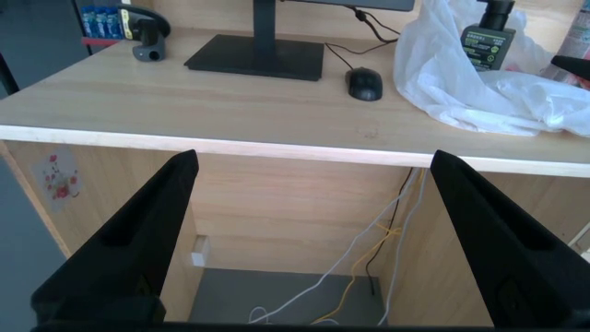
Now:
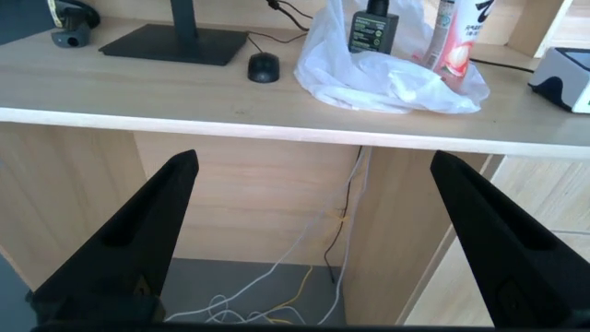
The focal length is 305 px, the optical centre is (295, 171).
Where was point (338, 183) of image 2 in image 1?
[389, 194]
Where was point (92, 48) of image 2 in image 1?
[174, 62]
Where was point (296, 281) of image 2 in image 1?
[337, 293]
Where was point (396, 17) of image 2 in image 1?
[514, 32]
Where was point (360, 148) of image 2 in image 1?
hidden
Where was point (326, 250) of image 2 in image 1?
[369, 261]
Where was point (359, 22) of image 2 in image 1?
[470, 37]
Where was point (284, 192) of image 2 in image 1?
[331, 203]
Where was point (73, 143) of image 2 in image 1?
[136, 158]
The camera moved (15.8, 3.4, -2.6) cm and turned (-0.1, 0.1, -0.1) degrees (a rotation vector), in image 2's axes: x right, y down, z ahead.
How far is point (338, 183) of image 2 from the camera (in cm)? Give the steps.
In image 1: (389, 194)
Lens distortion: small
With the camera's turn undone = (389, 194) rotated by (0.1, -0.1, 0.1) degrees = (388, 194)
Parallax in x = 388 - 338 = 50 px
Pixels from centre = 388 - 295 = 93 px
Depth = (focal length * move right - pixels from centre * move ahead) / parallax = (305 * 15.8 - 93 * (-2.6)) / 50 = (4819 - (-241.8)) / 50 = 5060.8 / 50 = 101.2 cm
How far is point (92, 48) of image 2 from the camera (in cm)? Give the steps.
In image 1: (174, 62)
Lens distortion: small
With the camera's turn undone = (174, 62) rotated by (0.1, -0.1, 0.1) degrees = (173, 61)
Parallax in x = 173 - 92 = 81 px
Pixels from centre = 173 - 295 = -122 px
Depth = (focal length * move right - pixels from centre * move ahead) / parallax = (305 * 15.8 - (-122) * (-2.6)) / 81 = (4819 - 317.2) / 81 = 4501.8 / 81 = 55.6 cm
